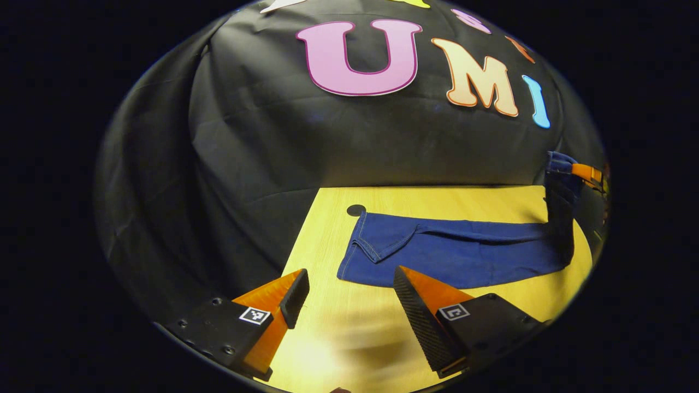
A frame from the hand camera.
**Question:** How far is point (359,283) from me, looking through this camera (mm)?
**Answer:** The camera is 342 millimeters from point (359,283).

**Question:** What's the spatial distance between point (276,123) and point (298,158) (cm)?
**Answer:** It's about 14.4 centimeters.

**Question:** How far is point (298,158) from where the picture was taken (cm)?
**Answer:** 50.7 centimeters from the camera.

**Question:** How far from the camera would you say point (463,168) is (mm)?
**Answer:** Around 512 millimeters.

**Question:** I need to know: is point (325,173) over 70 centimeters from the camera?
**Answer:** No

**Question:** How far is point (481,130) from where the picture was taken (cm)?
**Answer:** Estimated at 40.3 centimeters.

